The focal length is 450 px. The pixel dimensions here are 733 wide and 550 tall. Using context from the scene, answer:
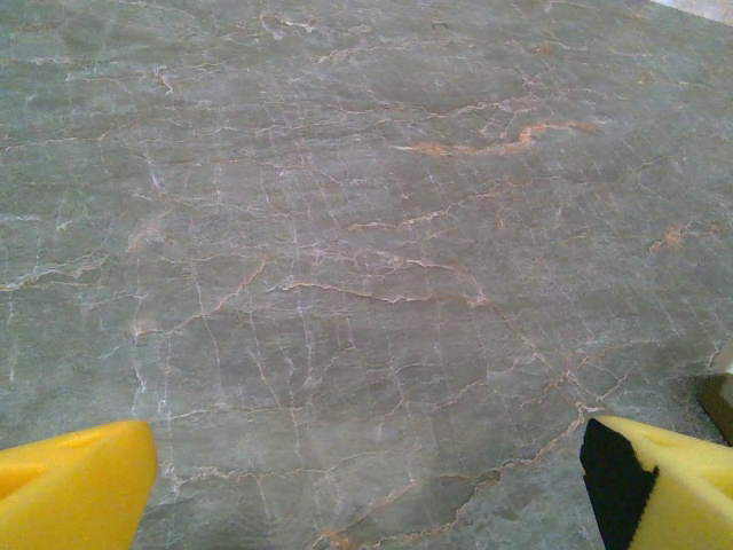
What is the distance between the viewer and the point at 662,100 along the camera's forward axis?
1.234ft

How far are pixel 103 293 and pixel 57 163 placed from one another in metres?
0.072

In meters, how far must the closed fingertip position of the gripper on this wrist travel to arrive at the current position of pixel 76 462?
0.052

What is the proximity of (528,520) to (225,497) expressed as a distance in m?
0.115

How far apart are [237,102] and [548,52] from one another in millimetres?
268

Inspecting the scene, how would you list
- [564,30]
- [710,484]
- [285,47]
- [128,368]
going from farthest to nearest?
[564,30] > [285,47] > [128,368] > [710,484]

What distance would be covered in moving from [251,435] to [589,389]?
155mm

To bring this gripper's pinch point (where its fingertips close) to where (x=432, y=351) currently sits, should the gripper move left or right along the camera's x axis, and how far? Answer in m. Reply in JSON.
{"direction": "right", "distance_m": 0.031}

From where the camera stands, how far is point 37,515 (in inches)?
2.51

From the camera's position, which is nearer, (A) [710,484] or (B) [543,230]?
(A) [710,484]

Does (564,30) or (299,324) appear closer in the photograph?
(299,324)

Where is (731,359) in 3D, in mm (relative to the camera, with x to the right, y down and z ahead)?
(172, 39, 208)

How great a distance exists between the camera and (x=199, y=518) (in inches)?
5.80

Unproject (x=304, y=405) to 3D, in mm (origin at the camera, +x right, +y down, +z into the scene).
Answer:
(-22, 50, 175)

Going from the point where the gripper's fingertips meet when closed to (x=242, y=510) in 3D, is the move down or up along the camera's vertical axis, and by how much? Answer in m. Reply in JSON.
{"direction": "down", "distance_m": 0.045}

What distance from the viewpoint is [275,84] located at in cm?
26.5

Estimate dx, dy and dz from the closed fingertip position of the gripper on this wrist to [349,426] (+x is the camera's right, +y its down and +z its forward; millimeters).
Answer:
(-6, 24, 81)

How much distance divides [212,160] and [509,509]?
0.671 ft

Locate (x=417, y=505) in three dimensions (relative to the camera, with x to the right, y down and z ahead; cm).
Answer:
(2.1, 8.5, 16.6)

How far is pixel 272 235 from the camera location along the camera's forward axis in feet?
0.692

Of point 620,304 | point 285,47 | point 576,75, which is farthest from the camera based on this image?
point 576,75

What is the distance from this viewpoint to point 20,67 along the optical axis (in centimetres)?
22.5

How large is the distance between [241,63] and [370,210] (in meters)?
0.125

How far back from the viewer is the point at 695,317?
9.94 inches

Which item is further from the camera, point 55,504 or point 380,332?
point 380,332

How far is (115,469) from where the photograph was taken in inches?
3.21

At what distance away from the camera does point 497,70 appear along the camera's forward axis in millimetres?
335
